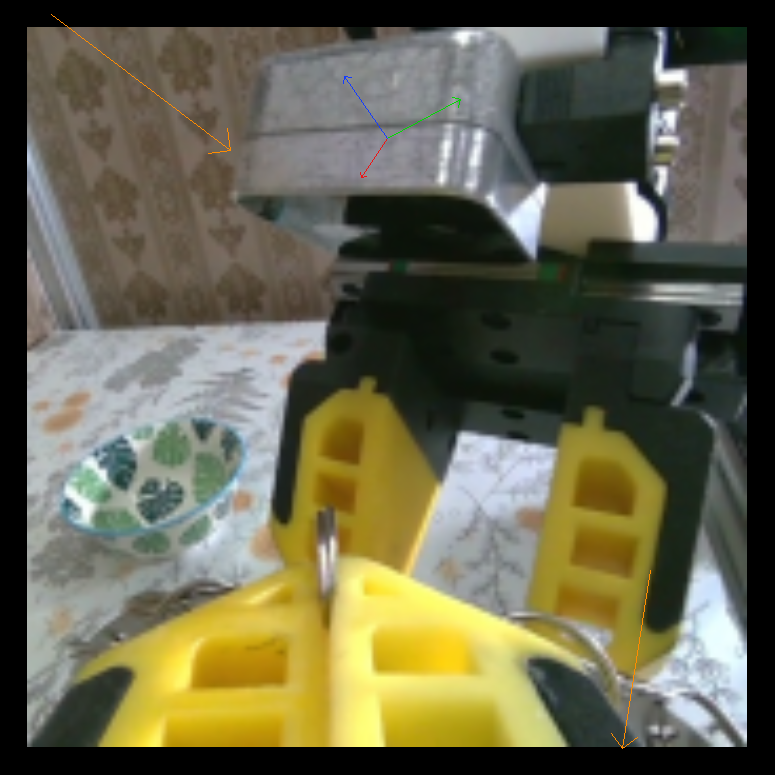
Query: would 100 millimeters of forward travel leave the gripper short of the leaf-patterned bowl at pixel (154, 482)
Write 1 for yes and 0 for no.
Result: 1
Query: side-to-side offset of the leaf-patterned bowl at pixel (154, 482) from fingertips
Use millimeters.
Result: 122 millimeters left
